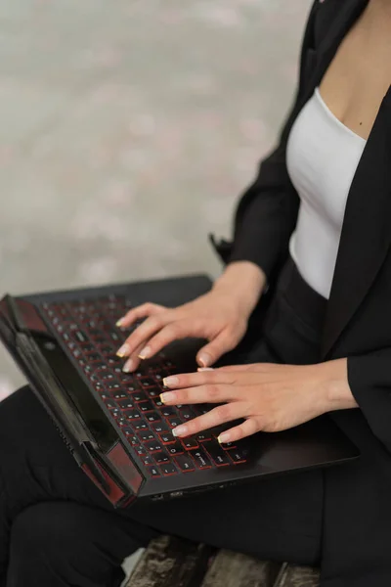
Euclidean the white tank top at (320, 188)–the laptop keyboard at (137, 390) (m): 0.3
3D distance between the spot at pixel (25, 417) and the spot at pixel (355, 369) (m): 0.4
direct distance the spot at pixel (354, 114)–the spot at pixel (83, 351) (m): 0.4
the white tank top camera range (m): 1.5
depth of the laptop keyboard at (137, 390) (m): 1.5
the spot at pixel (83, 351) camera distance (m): 1.6
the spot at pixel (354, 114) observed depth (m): 1.5
